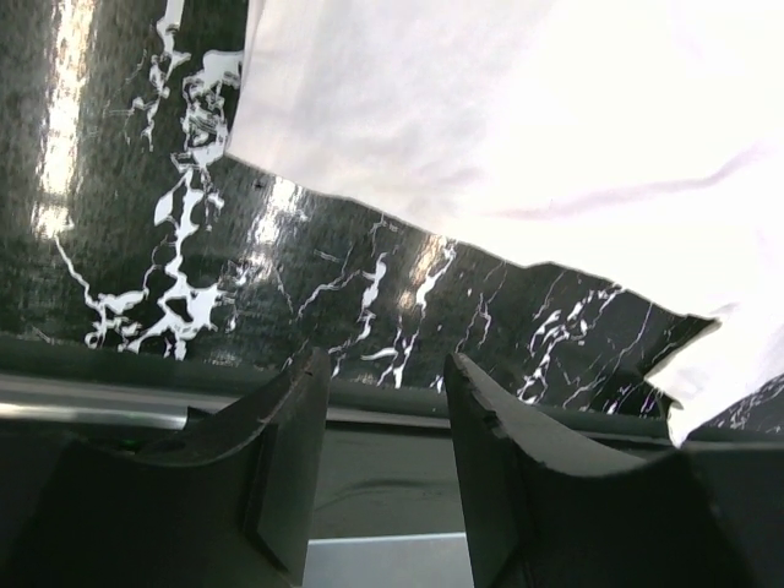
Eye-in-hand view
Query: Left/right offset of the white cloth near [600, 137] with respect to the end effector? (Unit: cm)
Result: 11.4 right
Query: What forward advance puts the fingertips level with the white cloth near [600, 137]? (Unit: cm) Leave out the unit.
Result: 15.3
